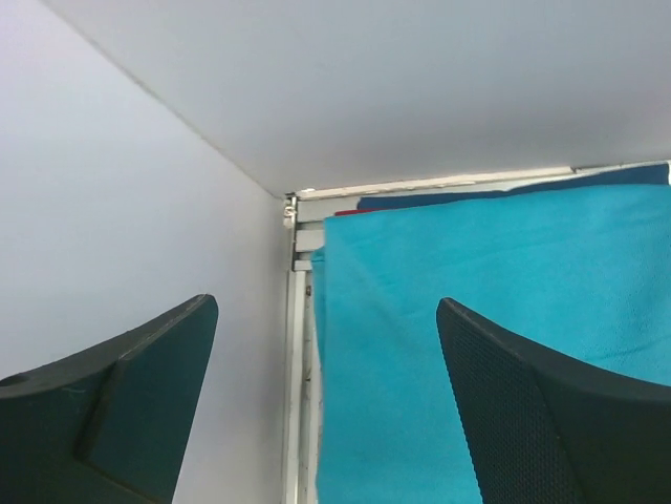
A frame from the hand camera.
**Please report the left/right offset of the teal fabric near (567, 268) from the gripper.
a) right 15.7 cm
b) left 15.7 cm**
a)

